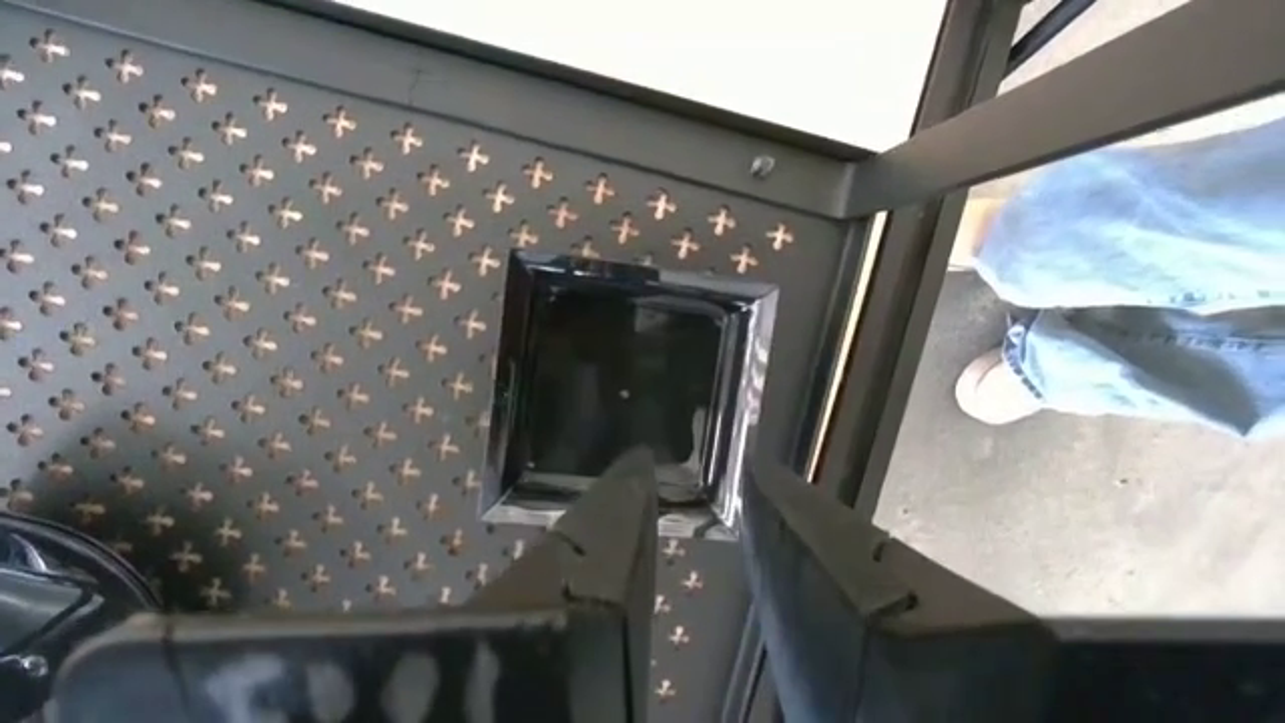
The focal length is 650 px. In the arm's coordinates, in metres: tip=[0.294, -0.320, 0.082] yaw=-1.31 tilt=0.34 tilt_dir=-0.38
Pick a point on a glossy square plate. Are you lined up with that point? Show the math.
Glossy square plate: pixel (625, 410)
Where the gripper would land: (638, 422)
Offset right in the picture: about -0.003 m
Offset up in the picture: about 0.003 m
Picture right, in the arm's axes = (cos(yaw), sin(yaw)) = (cos(-1.31), sin(-1.31)) = (0.258, -0.966)
Picture up, in the arm's axes = (-sin(yaw), cos(yaw)) = (0.966, 0.258)
Move = offset right * picture right + offset up * picture up = -0.003 * (0.258, -0.966) + 0.003 * (0.966, 0.258) = (0.002, 0.004) m
Goal = tip + move = (0.294, -0.320) + (0.002, 0.004) = (0.296, -0.316) m
Length of the move = sqrt(0.002^2 + 0.004^2) = 0.004 m
Lined up (within 0.02 m)? 0.004 < 0.02, so yes
